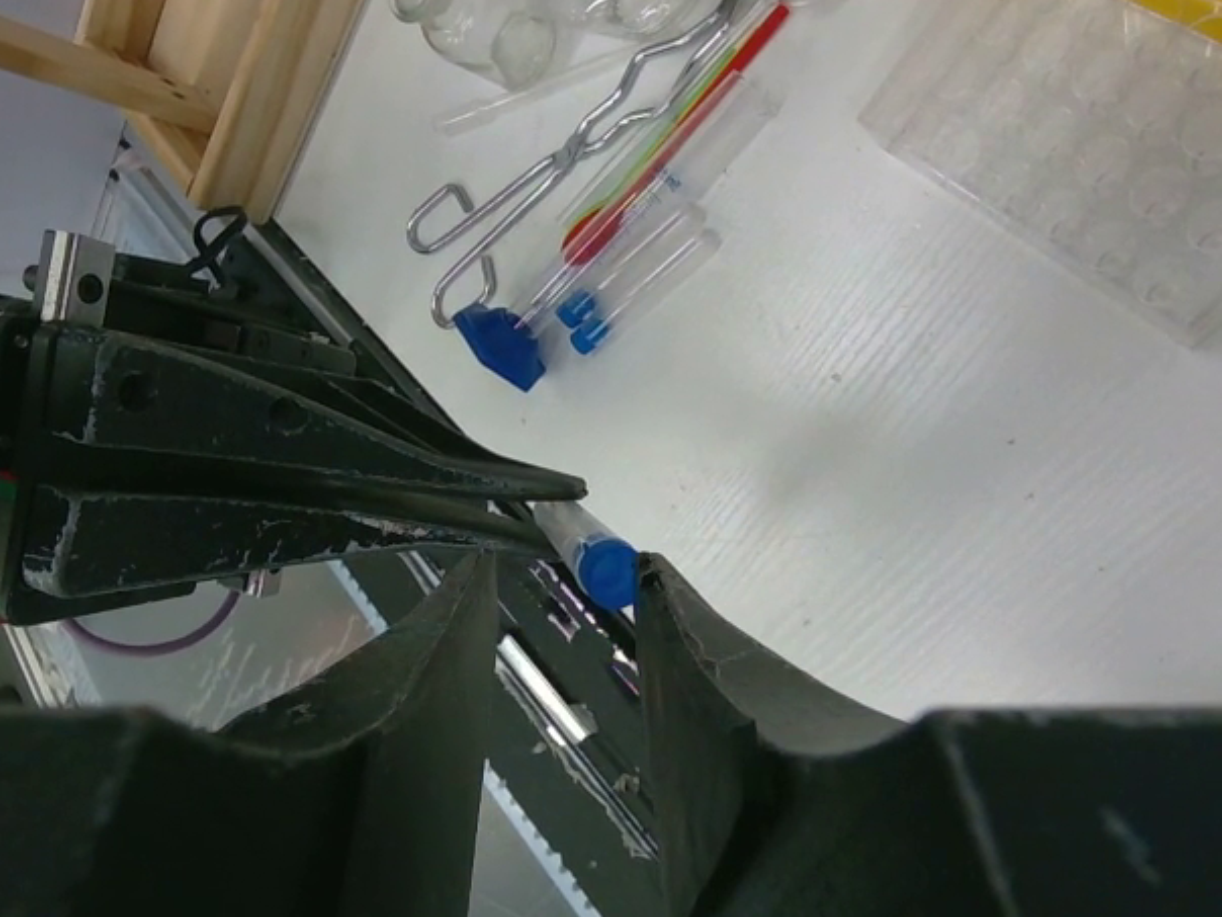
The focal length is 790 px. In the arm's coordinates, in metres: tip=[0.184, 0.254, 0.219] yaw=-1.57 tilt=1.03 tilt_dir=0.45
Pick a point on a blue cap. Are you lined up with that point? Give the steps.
Blue cap: pixel (607, 561)
Where the gripper would land, going straight down: (873, 517)
Gap right in the image ≈ 0.003 m
Gap up in the image ≈ 0.000 m
Image right, in the arm's axes = (cos(yaw), sin(yaw)) = (cos(-1.57), sin(-1.57)) = (0.001, -1.000)
Image up, in the arm's axes = (-sin(yaw), cos(yaw)) = (1.000, 0.001)
Move = gap right × image right + gap up × image up = 0.003 × (0.001, -1.000) + 0.000 × (1.000, 0.001) = (0.000, -0.003) m
New position = tip + move = (0.184, 0.254) + (0.000, -0.003) = (0.184, 0.251) m
Length of the move = √(0.000² + (-0.003)²) = 0.003 m
Lined up (within 0.02 m)? 0.003 < 0.02, so yes
